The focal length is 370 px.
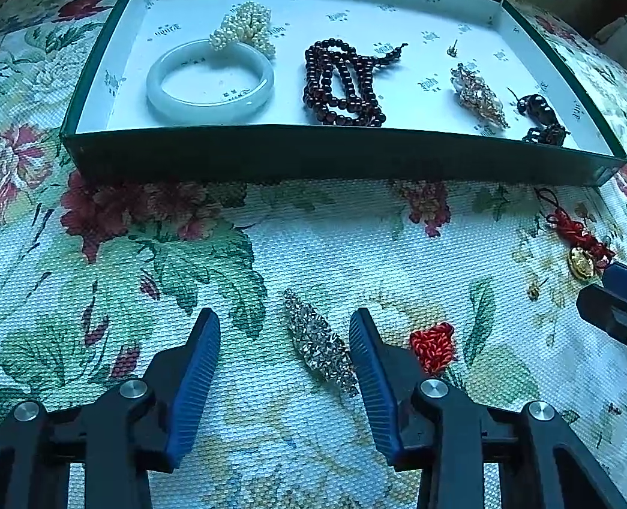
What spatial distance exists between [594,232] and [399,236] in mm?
150

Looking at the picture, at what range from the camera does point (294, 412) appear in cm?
12.2

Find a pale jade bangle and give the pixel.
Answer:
[209, 87]

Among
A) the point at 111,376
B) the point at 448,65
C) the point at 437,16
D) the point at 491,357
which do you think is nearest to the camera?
the point at 111,376

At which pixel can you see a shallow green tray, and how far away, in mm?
(286, 153), 144 mm

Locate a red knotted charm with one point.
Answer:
[433, 348]

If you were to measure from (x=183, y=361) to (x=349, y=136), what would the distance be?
101mm

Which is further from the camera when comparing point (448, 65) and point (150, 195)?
point (448, 65)

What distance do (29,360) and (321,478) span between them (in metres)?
0.12

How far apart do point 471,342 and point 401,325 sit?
0.112ft

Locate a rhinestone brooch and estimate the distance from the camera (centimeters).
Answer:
(320, 349), 12.6 centimeters

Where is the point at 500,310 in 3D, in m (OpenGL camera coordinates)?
(0.087, -0.027, -0.155)

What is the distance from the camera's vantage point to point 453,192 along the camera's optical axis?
0.18m

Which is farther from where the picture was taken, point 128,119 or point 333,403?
point 128,119

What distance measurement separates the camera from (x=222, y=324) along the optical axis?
0.13 m

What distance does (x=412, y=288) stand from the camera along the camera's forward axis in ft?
0.50

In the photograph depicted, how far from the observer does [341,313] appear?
0.14 meters

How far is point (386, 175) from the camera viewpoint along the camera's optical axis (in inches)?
6.75

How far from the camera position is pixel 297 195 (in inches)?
6.35

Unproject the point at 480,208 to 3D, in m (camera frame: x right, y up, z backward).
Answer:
(0.087, 0.023, -0.178)

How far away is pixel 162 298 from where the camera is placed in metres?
0.13
